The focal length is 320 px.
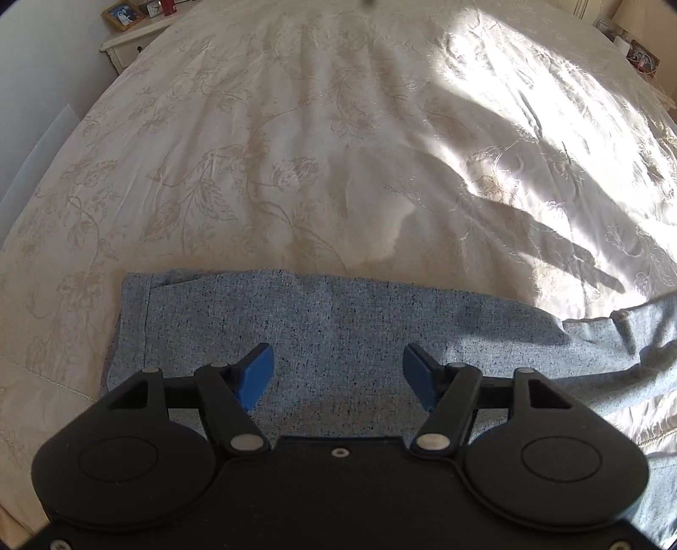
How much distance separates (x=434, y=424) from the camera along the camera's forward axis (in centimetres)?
6.7

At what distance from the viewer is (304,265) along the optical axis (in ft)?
1.02

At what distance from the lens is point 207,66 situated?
48.3 cm

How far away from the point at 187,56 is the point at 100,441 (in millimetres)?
756

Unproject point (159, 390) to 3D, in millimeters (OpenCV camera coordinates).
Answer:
(-54, 34, 78)

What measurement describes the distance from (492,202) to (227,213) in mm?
313

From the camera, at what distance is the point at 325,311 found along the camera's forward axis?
0.27 meters

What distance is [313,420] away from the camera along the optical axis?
24.2 cm

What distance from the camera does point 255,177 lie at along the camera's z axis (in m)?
0.36

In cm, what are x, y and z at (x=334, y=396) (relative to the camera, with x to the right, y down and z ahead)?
(-0.6, 9.9, 25.0)

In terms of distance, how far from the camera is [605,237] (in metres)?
0.33

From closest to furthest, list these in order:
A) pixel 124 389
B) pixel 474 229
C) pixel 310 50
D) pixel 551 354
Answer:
1. pixel 124 389
2. pixel 551 354
3. pixel 474 229
4. pixel 310 50

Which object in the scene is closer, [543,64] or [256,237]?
[256,237]

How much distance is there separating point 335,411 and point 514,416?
20.2 centimetres

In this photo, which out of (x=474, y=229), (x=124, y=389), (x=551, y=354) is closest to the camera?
(x=124, y=389)

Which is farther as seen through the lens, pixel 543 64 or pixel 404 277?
pixel 543 64

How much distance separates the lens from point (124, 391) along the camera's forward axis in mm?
76

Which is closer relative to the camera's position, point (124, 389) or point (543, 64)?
point (124, 389)

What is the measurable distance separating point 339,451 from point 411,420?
0.20 metres

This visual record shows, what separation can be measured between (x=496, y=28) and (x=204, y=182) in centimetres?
83.7

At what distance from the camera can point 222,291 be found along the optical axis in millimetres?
272

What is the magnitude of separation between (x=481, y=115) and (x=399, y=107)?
13.2cm

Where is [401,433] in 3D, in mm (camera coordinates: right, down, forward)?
(49, 127, 232)
